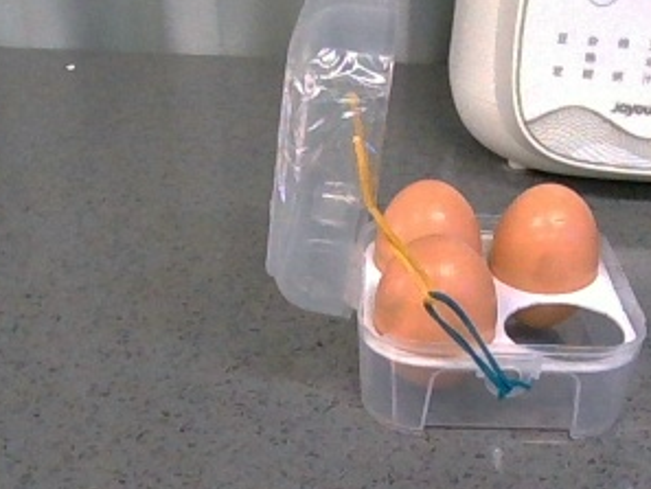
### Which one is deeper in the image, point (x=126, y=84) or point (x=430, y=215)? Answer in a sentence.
Comparing point (x=126, y=84) and point (x=430, y=215), the more distant object is point (x=126, y=84).

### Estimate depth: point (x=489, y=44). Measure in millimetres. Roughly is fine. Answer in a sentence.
The distance between the lens and point (x=489, y=44) is 481 millimetres.

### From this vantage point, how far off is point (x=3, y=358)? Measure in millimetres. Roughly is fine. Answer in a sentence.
Seen from the camera, point (x=3, y=358) lies at a depth of 347 millimetres.

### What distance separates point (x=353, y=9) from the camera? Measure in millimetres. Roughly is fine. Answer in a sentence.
Point (x=353, y=9) is at a depth of 261 millimetres.

